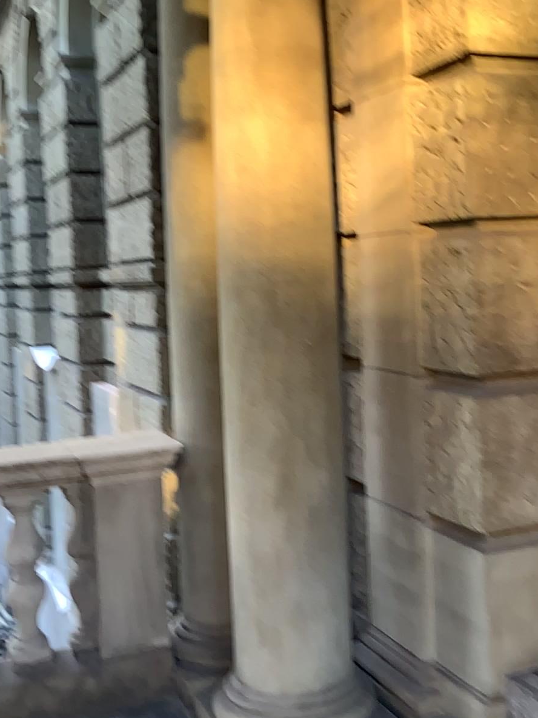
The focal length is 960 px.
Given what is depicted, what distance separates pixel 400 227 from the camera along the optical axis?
11.0ft

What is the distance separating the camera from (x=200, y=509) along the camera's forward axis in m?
3.89

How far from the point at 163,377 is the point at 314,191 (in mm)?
1077

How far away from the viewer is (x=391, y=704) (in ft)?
11.1

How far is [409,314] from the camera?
10.9ft

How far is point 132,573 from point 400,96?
6.74ft

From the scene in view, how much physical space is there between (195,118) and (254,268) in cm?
90

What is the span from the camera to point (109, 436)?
384 cm

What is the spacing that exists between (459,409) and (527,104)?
3.32ft

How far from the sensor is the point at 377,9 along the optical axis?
337 centimetres

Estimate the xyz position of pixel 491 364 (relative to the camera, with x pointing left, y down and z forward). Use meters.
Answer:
(-0.71, 0.02, 3.06)

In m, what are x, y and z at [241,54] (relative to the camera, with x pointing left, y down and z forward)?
(0.09, -0.99, 3.11)

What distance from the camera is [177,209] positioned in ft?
12.6

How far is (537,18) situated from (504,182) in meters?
0.55

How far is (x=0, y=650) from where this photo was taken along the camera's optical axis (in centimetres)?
369

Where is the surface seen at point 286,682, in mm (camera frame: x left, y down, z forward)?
(-62, 1083, 3290)

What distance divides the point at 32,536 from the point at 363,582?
127 cm

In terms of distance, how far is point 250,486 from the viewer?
10.6ft
